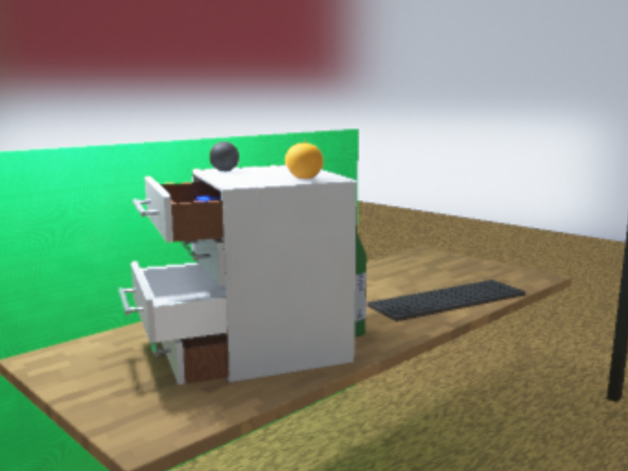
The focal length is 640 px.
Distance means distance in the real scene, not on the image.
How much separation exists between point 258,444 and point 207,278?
1.025 meters

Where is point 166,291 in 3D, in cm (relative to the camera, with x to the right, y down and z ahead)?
(-33.4, 12.8, 143.4)

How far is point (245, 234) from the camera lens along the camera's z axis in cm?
118.6

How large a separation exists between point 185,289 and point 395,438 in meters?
1.198

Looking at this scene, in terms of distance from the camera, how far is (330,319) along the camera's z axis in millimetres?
1288

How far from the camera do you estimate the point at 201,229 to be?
3.819ft

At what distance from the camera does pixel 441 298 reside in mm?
1688

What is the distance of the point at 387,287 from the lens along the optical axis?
1.838 meters

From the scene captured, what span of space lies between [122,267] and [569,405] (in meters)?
1.819

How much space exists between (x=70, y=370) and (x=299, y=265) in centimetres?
51.9

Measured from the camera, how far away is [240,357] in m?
1.233

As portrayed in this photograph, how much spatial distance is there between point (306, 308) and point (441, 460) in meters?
1.177

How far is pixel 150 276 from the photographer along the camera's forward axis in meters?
1.413

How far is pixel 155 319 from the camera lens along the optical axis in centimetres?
116.7

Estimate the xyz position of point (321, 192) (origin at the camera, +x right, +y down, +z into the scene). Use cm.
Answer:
(1.3, -8.2, 122.4)

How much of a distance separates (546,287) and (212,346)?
1.060 m

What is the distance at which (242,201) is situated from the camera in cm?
117.0

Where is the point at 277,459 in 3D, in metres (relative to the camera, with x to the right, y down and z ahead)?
(-0.128, 0.768, 2.164)
